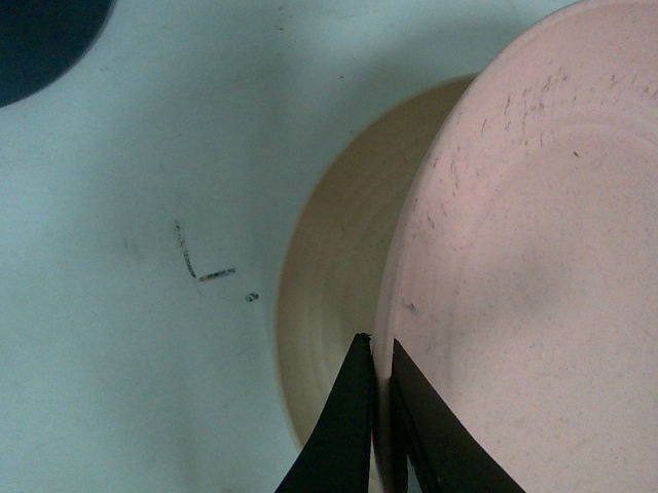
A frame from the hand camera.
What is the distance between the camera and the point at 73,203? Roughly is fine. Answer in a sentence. Along the camera's viewing axis, the point at 73,203 is 174 mm out.
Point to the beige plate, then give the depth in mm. 339,298, 173 mm
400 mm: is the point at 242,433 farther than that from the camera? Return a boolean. False
